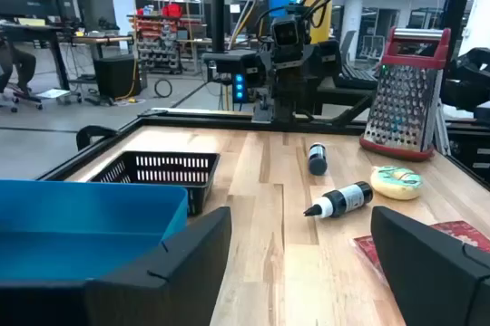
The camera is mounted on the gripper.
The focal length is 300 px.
### From this photo, how wide is the bottle located at <341, 200>? Tell me briefly.
1.4 inches wide.

### What distance is the bottle located at <341, 200> from the camera at? Tell me briefly.
It's about 16.0 inches away.

### Range to the black basket located at <160, 167>? Tell me briefly.
It's roughly 18.5 inches from the lens.

